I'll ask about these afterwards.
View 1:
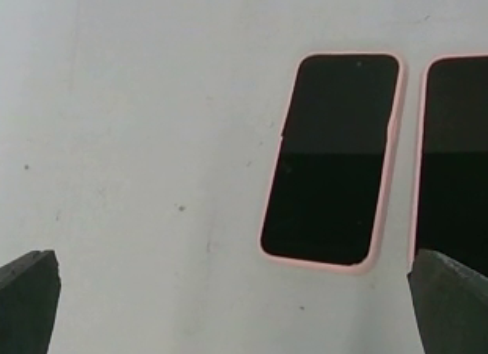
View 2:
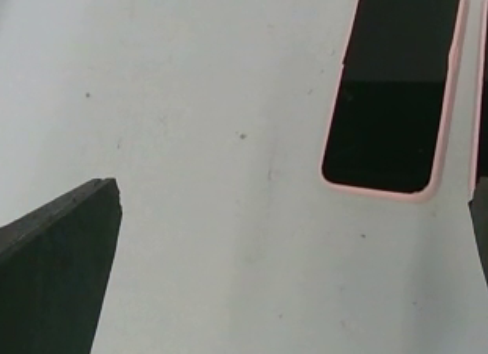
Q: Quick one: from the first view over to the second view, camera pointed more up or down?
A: Down
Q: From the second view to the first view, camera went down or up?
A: Up
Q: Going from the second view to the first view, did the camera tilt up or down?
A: Up
